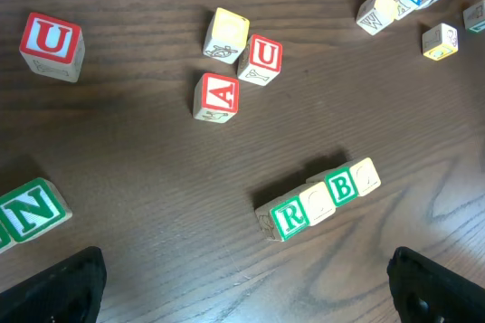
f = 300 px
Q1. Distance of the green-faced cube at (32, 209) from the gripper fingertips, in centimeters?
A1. 14.8 cm

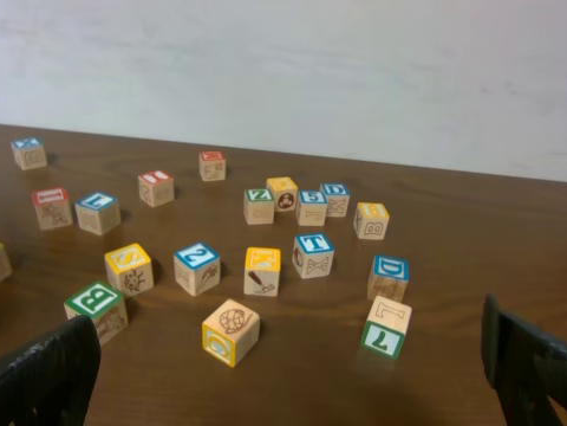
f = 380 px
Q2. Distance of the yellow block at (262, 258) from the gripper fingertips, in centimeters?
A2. 24.2 cm

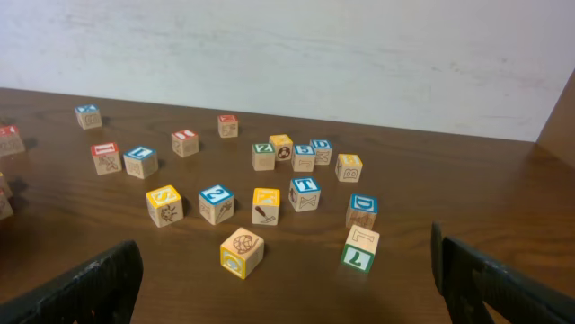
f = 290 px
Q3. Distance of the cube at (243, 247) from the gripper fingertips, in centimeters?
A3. 18.6 cm

